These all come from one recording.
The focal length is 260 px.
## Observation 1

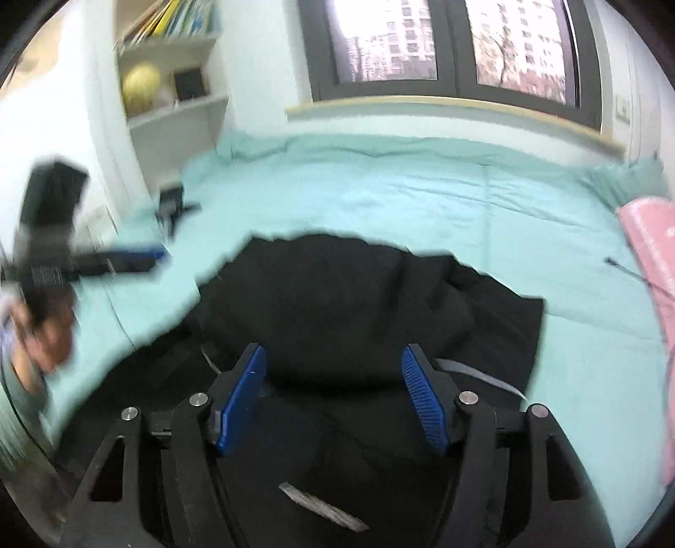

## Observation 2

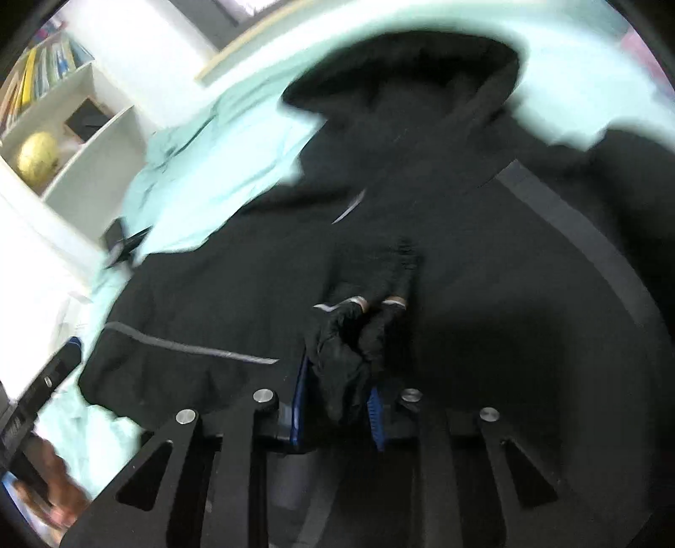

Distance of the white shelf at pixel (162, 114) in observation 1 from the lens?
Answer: 72.7 cm
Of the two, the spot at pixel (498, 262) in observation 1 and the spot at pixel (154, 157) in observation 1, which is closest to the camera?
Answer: the spot at pixel (498, 262) in observation 1
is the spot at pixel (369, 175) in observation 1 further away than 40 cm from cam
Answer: yes
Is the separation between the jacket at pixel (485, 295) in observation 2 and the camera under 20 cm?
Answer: yes
